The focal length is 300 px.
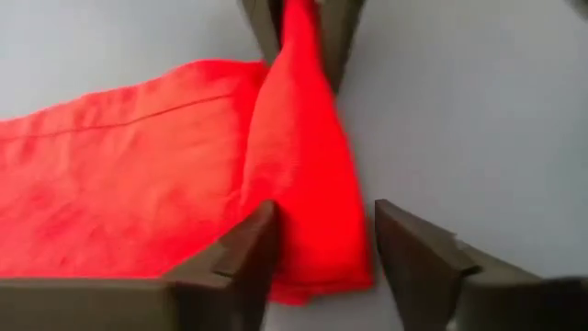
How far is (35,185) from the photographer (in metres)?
0.152

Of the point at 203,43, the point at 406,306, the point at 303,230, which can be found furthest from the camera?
the point at 203,43

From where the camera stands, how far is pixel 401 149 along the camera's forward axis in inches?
4.68

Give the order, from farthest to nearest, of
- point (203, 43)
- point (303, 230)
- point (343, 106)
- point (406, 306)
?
point (203, 43), point (343, 106), point (303, 230), point (406, 306)

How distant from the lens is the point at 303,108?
4.50 inches

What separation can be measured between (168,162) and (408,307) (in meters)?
0.115

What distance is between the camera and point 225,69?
5.94 inches

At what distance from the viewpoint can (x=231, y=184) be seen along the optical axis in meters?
0.126

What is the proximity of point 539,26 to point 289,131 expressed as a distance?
119 millimetres

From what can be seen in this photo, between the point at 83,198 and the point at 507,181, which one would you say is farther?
the point at 83,198

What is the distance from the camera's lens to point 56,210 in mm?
146

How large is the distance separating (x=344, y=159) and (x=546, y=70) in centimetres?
9.0

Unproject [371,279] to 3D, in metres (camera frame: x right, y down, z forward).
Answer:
(0.026, 0.038, 0.103)

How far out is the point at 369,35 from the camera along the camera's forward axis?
0.149 m

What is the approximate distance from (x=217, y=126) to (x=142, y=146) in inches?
1.55

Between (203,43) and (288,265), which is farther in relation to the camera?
(203,43)

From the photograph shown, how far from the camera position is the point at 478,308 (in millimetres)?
54

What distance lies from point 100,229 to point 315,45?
0.126 meters

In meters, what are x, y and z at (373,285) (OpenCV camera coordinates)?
(0.027, 0.041, 0.103)

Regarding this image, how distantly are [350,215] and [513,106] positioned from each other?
78 millimetres

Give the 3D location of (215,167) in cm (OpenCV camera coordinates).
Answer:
(-3.6, -0.1, 13.1)

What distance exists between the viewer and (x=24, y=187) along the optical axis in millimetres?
154

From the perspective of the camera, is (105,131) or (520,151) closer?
(520,151)
